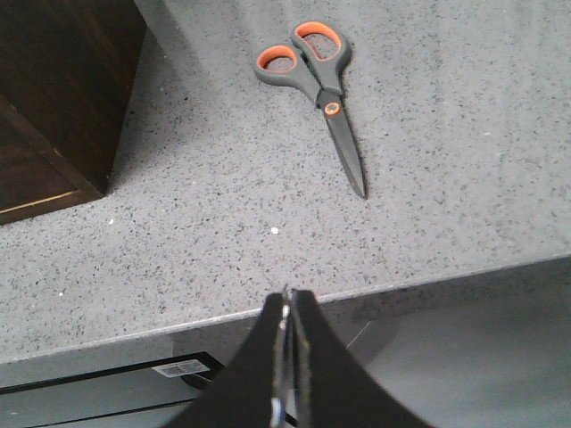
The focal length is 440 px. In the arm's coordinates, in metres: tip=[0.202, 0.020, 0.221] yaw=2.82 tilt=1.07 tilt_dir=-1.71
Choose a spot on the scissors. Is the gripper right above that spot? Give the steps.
Scissors: at (312, 73)
Spot straight below the gripper: (371, 420)
Gap right in the picture ≈ -0.009 m
Gap up in the picture ≈ 0.254 m
Picture right, in the arm's axes = (cos(yaw), sin(yaw)) = (cos(2.82), sin(2.82)) = (-0.949, 0.316)
Picture up, in the arm's axes = (-sin(yaw), cos(yaw)) = (-0.316, -0.949)
Move = gap right × picture right + gap up × picture up = -0.009 × (-0.949, 0.316) + 0.254 × (-0.316, -0.949) = (-0.072, -0.244) m
Target = tip + move = (0.202, 0.020) + (-0.072, -0.244) = (0.130, -0.224) m
Distance to move = √((-0.072)² + (-0.244)²) = 0.254 m
Lined up (within 0.02 m)? 0.254 ≥ 0.02, so no
